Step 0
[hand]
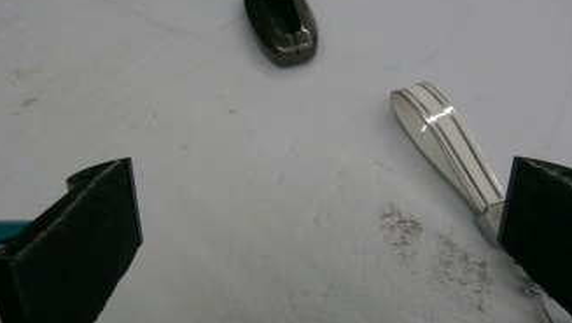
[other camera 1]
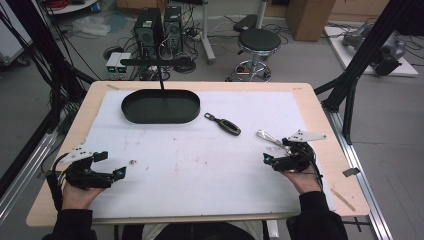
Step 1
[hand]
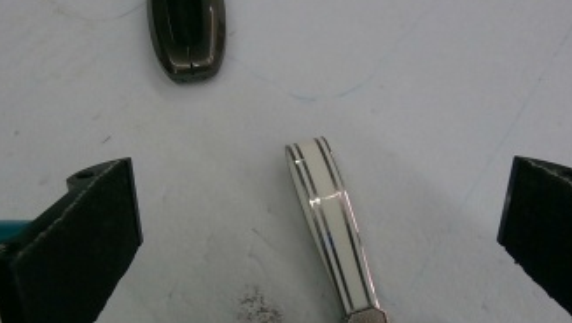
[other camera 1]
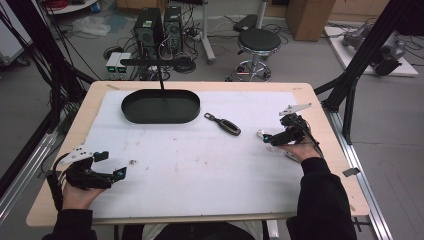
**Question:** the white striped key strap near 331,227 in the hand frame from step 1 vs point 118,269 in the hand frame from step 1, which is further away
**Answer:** the white striped key strap near 331,227 in the hand frame from step 1

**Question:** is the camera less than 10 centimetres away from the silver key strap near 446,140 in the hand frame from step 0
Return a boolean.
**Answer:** false

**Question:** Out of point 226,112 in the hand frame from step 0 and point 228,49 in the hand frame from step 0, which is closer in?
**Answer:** point 226,112 in the hand frame from step 0

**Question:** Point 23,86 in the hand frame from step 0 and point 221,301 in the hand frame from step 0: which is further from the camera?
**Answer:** point 23,86 in the hand frame from step 0

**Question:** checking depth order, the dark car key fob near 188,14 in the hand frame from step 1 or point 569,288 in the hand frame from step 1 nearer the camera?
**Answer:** point 569,288 in the hand frame from step 1

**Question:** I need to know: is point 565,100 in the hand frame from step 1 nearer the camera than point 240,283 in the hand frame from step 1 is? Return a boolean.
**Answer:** false

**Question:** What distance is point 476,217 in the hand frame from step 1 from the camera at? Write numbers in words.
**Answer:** seventeen centimetres

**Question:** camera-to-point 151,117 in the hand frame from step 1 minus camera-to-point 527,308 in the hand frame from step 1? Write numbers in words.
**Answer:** three centimetres

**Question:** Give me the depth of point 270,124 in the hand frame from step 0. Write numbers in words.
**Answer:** twenty centimetres

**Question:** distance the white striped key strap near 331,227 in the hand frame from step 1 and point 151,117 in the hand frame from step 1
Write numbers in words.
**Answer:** ten centimetres

